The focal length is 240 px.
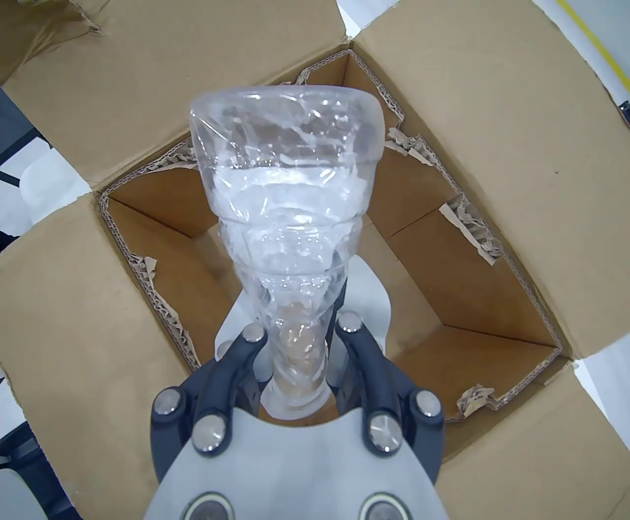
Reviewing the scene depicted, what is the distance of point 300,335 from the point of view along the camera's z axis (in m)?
0.09

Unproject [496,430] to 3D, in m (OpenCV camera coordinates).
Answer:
(0.130, 0.117, 0.159)

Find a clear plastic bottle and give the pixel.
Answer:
(290, 196)

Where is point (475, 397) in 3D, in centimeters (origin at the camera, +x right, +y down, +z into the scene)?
(12.3, 10.2, 17.4)

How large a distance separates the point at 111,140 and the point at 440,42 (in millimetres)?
254

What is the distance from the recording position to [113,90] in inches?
5.64

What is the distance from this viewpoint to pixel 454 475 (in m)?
0.15

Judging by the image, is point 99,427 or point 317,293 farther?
point 99,427

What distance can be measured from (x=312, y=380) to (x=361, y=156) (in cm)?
9.4

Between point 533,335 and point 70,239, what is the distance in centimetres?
35.5

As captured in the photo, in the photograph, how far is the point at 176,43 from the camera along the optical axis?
0.14m

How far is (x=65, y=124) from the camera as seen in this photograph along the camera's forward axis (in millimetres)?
140

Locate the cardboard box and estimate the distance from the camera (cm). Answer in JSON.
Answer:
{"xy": [493, 295], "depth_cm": 19.6}

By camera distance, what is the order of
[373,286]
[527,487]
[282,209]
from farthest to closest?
[527,487] → [373,286] → [282,209]

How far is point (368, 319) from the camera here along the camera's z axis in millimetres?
102

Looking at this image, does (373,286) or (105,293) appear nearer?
(373,286)

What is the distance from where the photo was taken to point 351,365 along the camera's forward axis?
0.08 metres

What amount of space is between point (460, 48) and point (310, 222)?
0.21 meters

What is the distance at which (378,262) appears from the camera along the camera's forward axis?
0.33 meters
